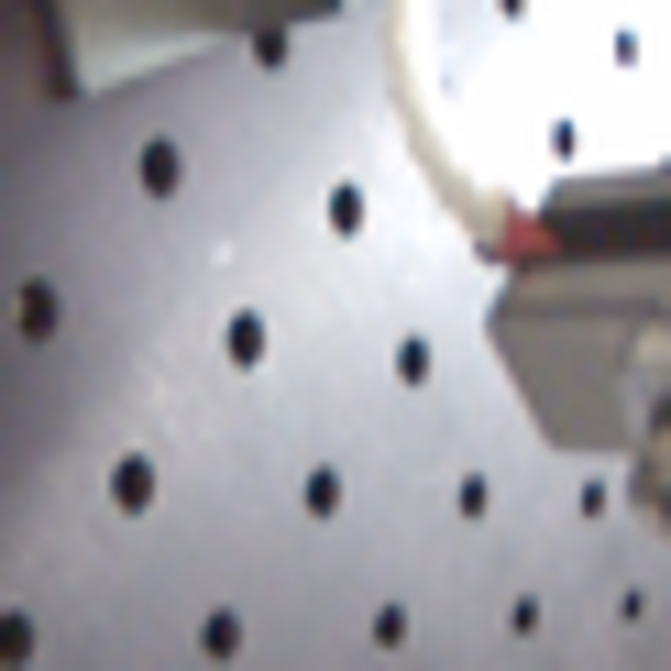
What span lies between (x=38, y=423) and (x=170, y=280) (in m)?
0.026

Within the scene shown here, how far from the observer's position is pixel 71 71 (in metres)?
0.155

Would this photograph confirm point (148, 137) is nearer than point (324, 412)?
Yes

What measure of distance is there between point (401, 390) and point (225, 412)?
0.118ft

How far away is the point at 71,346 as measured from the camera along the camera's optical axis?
0.161m

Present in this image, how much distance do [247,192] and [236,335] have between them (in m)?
0.020

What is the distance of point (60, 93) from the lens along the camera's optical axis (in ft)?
0.516

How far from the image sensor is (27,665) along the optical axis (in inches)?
6.24

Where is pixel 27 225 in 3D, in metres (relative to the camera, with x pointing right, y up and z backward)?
(-0.042, 0.011, -0.155)

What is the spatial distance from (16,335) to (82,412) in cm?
1.3

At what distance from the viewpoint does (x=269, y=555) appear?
0.604ft

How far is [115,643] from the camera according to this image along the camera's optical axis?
0.168 metres

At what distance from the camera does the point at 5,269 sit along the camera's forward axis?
0.154m

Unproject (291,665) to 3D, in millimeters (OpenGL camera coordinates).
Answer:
(-7, -41, -188)

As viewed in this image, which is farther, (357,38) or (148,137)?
(357,38)

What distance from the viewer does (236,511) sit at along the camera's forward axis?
18.0cm

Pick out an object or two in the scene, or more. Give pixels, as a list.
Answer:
- cable (434, 49)

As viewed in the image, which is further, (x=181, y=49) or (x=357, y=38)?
(x=357, y=38)
